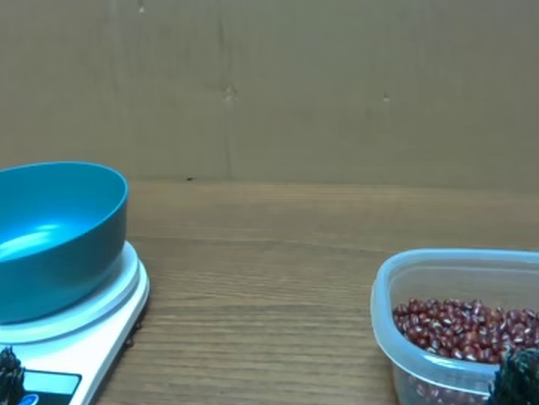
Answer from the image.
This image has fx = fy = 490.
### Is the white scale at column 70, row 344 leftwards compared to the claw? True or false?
True.

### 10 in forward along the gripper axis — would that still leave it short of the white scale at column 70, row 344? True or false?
False.

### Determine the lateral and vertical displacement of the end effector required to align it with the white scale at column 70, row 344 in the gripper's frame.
Left by 5.3 in; down by 6.4 in.

